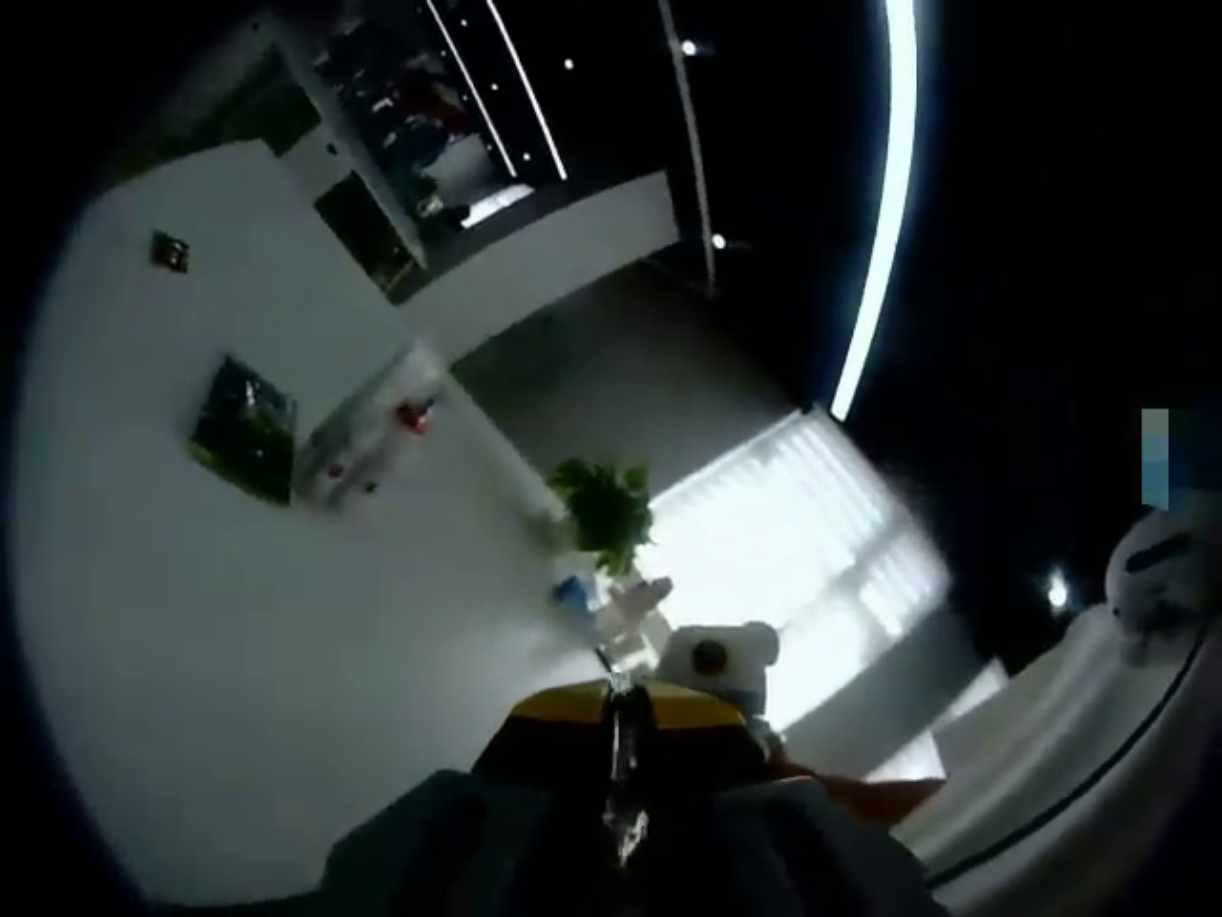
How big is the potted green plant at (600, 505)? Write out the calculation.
True span ≈ 34.4 cm
Edges: (595, 463), (610, 573)
Apparent span = sqrt((610 - 595)^2 + (573 - 463)^2) = 111 px
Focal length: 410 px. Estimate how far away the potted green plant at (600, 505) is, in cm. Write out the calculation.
Distance from the camera = focal length * true span / apparent span = 410 * 34.4 / 111 = 127.1 cm
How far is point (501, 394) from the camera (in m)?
3.22
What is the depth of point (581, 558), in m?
1.26
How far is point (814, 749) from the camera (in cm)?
190.1
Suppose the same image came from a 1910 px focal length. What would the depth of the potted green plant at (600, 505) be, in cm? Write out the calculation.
Distance from the camera = focal length * true span / apparent span = 1910 * 34.4 / 111 = 591.9 cm
